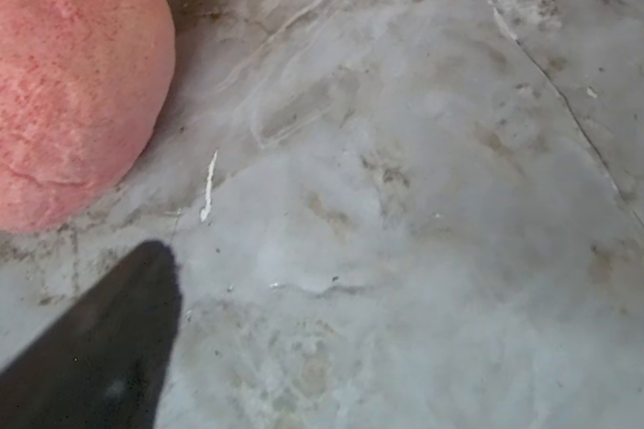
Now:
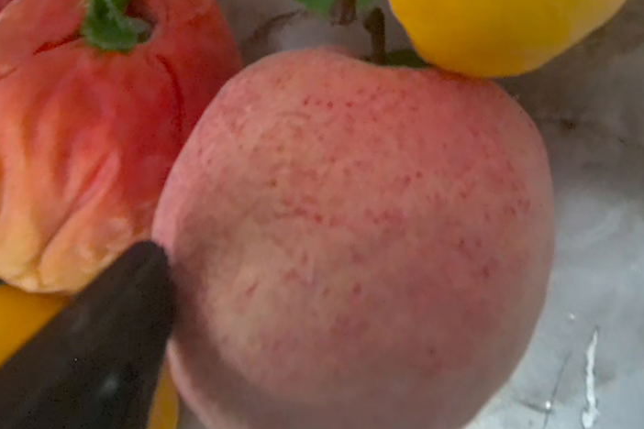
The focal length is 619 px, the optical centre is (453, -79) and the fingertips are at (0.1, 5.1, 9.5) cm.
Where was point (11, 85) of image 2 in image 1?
out of view
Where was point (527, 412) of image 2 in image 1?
[165, 221]
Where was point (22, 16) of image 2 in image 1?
out of view
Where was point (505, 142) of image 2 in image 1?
out of view
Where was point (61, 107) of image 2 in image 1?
out of view
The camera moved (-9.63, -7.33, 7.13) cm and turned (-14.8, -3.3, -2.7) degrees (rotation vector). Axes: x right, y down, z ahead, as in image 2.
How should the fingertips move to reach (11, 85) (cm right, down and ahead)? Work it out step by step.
Same point in image 1: out of view, so can't triangulate
Estimated depth ~ 11.2 cm
Right of the camera ~ -8.0 cm
Down from the camera ~ 2.8 cm
From the fingertips = (right, down, depth) - fingertips = (-8.0, 2.8, 11.2) - (0.1, 5.1, 9.5) = (-8.1, -2.3, 1.7) cm
Is that point where the fingertips would close? no
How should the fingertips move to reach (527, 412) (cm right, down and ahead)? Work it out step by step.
Same point in image 1: (165, 221)
Lens distortion: small
Corrected for the turn = (165, 221) rotated by (14.8, 3.3, 2.7) degrees = (219, 26)
Disparity in y = 26 - 412 = -386 px
Pixels from centre = 26 - (-79) = 105 px
Depth = (focal length * move down - pixels from centre * move ahead) / disparity = (619 * (-7.33) - 105 * 7.13) / (-386) = (-4537.27 - 748.65) / (-386) = -5285.92 / (-386) = 13.7 cm
Right of the camera ~ 1.6 cm
Down from the camera ~ 10.2 cm
From the fingertips = (right, down, depth) - fingertips = (1.6, 10.2, 13.7) - (0.1, 5.1, 9.5) = (1.5, 5.1, 4.2) cm
Is that point where the fingertips would close? no
